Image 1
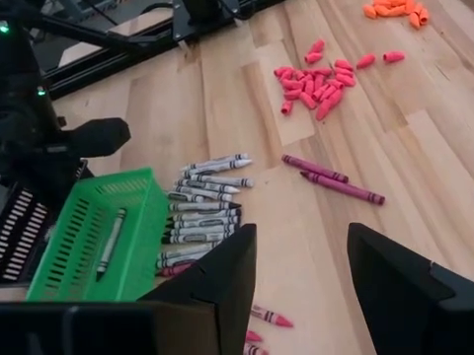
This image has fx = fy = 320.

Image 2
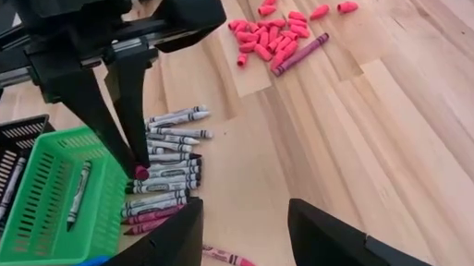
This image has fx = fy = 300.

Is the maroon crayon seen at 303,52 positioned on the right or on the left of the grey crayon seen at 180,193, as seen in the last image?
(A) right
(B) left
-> (A) right
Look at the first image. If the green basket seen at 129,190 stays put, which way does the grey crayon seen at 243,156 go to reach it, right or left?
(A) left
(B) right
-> (A) left
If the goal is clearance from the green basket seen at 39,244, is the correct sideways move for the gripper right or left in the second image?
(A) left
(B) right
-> (B) right
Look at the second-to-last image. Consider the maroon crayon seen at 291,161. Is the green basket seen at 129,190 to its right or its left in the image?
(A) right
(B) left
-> (B) left
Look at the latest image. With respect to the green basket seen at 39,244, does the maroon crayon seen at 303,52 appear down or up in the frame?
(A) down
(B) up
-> (B) up
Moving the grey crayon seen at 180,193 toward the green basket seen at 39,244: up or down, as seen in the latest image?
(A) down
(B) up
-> (A) down
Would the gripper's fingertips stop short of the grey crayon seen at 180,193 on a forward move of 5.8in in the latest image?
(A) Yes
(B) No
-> (A) Yes
